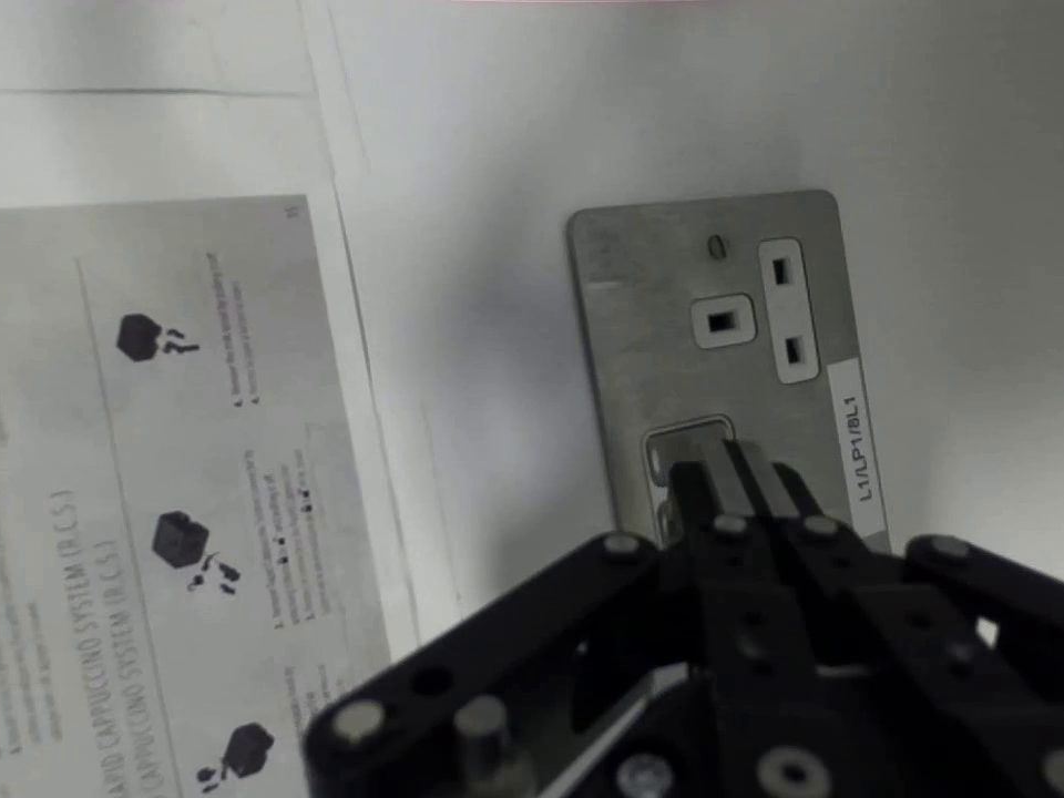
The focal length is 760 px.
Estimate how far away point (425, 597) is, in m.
0.17
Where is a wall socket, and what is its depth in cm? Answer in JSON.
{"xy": [713, 275], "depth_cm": 20.2}
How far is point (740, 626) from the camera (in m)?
0.09
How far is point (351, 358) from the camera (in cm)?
16.5
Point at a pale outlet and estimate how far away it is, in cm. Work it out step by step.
Location: (783, 256)
Opposite edges: (777, 240), (800, 381)
Size in the image = √((800 − 777)² + (381 − 240)²) = 143 px
Physical size ≈ 4.0 cm
Distance from the camera = focal length × physical size / size in the image = 760 × 4.0 / 143 = 21.3 cm
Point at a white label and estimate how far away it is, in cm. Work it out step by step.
Location: (846, 375)
Opposite edges: (842, 362), (870, 535)
Size in the image = √((870 − 842)² + (535 − 362)²) = 175 px
Physical size ≈ 5.1 cm
Distance from the camera = focal length × physical size / size in the image = 760 × 5.1 / 175 = 22.1 cm
